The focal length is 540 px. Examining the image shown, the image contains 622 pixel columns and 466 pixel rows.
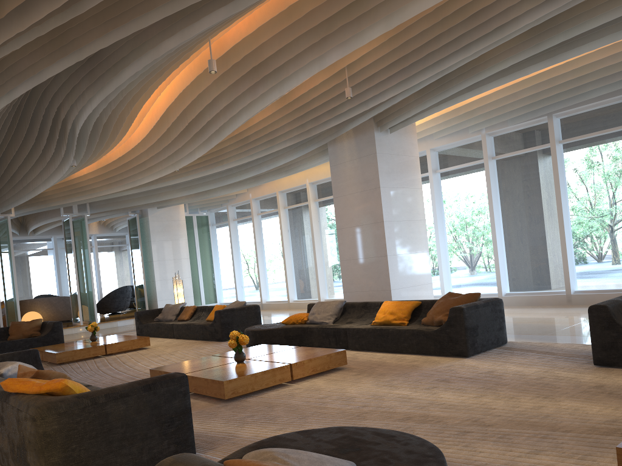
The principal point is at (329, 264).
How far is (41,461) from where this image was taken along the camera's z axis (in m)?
3.02

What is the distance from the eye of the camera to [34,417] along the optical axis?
303cm

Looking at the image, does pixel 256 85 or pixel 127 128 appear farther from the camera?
pixel 127 128

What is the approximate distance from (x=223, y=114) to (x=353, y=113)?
2050mm

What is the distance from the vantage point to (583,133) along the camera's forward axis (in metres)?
9.66

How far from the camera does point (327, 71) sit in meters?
7.84

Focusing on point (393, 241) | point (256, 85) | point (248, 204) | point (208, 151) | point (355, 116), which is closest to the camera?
point (256, 85)

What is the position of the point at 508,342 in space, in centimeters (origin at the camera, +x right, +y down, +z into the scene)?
(220, 97, 665)

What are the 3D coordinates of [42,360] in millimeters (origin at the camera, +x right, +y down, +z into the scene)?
(-4998, 1676, 9387)

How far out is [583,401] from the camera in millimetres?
3938

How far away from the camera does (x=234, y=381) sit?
5.08 m

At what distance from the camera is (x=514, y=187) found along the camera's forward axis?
10701mm

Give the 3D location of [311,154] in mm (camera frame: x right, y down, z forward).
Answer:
(-409, -2448, 12012)

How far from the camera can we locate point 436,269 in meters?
12.2

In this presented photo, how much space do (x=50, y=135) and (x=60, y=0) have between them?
5.89 metres

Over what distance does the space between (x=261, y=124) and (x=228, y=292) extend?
31.9 ft

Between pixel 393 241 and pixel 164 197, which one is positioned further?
pixel 164 197

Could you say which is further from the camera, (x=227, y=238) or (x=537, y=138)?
(x=227, y=238)

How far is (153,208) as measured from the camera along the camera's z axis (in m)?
16.9

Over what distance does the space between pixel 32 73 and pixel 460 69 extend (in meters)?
5.36

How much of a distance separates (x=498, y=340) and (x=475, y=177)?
5.73 metres

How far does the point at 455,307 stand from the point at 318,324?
8.54 feet

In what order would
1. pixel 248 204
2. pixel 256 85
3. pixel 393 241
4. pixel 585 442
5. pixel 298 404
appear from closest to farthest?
pixel 585 442, pixel 298 404, pixel 256 85, pixel 393 241, pixel 248 204
